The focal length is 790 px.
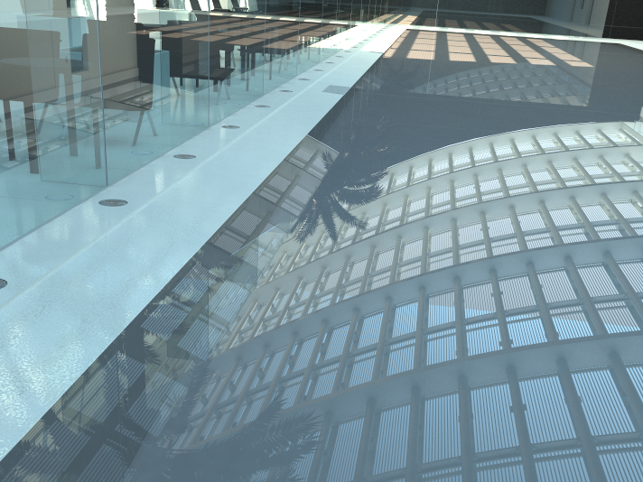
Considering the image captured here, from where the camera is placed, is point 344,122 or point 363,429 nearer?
point 363,429

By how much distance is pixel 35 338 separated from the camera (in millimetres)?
3384

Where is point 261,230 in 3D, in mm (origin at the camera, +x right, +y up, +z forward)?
(-395, 62, 5251)

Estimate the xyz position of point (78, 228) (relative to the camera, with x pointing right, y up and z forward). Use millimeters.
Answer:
(-1491, 71, 4874)

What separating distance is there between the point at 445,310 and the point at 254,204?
221 cm

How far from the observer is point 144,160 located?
667 cm

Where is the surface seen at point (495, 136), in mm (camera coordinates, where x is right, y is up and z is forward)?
(2013, 1178, 9524)

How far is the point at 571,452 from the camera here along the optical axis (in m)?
2.79

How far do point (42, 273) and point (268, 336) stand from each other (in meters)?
1.32

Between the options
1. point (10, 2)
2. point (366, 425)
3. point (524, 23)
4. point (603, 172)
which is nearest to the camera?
point (366, 425)

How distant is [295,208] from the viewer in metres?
5.83

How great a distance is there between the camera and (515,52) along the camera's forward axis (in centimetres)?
2431

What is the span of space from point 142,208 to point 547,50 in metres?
22.9

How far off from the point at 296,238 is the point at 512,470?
273 cm

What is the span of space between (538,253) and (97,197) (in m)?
3.02

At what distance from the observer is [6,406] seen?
2822mm

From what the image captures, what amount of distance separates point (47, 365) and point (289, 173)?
4017mm

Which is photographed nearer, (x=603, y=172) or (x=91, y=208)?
(x=91, y=208)

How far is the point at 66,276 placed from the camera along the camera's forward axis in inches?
162

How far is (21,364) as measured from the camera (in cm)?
315

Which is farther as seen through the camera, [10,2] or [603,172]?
[603,172]

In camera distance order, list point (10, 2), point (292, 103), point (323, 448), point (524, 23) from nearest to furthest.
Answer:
point (323, 448)
point (10, 2)
point (292, 103)
point (524, 23)

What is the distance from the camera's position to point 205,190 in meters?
6.13
